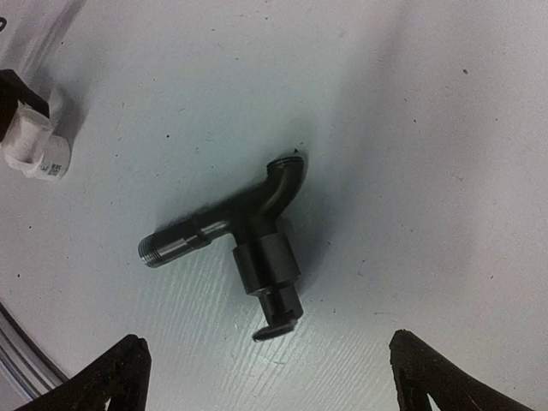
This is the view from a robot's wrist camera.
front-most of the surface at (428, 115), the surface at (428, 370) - the surface at (428, 370)
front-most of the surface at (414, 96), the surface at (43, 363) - the surface at (414, 96)
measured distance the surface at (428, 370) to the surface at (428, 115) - 135 mm
